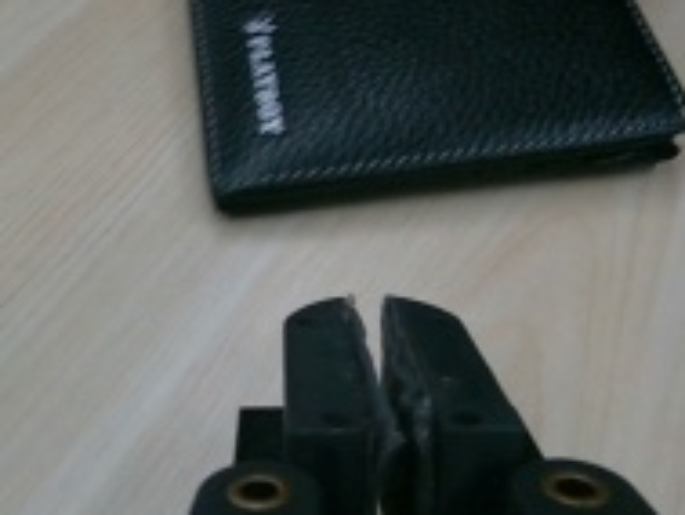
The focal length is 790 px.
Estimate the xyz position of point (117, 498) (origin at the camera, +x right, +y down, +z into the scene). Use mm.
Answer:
(-36, 39, 123)

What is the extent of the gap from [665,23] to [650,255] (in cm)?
7.7

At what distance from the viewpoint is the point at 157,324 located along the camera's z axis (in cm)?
14.3

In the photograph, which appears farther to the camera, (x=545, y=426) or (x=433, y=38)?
(x=433, y=38)

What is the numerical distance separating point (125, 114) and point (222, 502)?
129mm

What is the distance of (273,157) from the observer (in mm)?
156

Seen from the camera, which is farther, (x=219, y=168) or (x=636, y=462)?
(x=219, y=168)

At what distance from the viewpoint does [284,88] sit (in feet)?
0.540

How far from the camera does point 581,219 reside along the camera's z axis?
164 millimetres

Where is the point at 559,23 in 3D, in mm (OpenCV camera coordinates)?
(48, -51, 180)

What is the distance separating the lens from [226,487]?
0.065m

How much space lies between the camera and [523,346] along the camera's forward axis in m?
0.145

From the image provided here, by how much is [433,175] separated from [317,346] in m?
0.080

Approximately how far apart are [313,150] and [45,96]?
0.067m

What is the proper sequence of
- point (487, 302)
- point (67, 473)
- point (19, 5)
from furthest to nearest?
point (19, 5) > point (487, 302) > point (67, 473)

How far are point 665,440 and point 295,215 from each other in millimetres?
80

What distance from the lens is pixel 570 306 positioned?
15.1cm

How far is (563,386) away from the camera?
0.460ft

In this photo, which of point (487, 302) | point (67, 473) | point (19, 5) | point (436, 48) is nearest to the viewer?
point (67, 473)

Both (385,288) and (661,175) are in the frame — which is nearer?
(385,288)

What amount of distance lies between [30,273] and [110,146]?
0.035 meters

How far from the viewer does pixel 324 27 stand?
175 mm

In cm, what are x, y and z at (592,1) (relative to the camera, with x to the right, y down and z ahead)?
(5.7, -5.8, 18.5)
